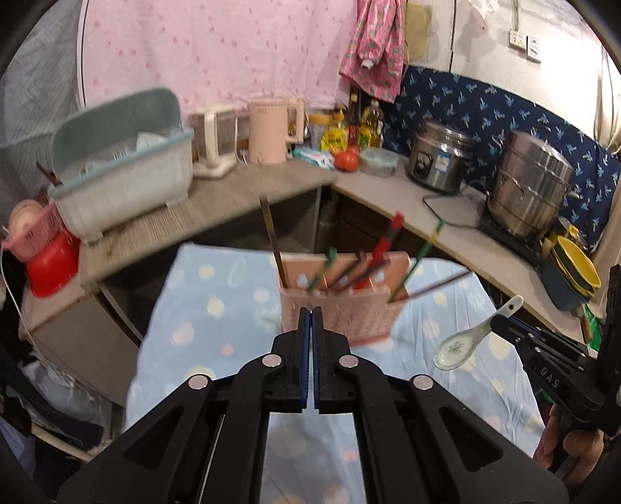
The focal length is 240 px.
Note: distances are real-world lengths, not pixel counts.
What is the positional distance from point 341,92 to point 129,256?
1.148m

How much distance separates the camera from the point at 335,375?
0.073 metres

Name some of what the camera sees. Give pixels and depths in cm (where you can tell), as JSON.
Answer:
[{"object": "counter", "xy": [217, 194], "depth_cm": 60.9}, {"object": "steel pot", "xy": [528, 202]}, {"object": "grey dish rack", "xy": [124, 182], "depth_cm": 40.0}, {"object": "pink perforated utensil holder", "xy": [342, 306], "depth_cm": 29.2}, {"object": "blue spotted tablecloth", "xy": [217, 310], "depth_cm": 39.8}, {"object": "rice cooker", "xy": [443, 161], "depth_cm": 73.4}]

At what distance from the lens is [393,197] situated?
750mm

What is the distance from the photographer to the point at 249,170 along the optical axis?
2.457 ft

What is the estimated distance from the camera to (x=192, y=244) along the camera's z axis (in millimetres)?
519

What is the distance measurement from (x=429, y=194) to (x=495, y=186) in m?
0.263

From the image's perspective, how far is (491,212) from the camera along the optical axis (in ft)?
2.096

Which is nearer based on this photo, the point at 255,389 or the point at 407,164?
the point at 255,389

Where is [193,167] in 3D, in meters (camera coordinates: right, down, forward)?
(-0.392, -0.283, 0.698)

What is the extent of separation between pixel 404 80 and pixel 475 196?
0.664 metres

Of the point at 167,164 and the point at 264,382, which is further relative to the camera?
the point at 167,164

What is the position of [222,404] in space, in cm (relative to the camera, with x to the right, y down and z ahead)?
(-2.8, 4.8, 6.1)

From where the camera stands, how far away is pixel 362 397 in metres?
0.059

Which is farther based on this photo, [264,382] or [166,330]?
[166,330]

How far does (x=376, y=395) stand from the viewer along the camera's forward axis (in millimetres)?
59

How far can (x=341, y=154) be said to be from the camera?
2.777 feet

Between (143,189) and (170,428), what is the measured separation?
572 mm
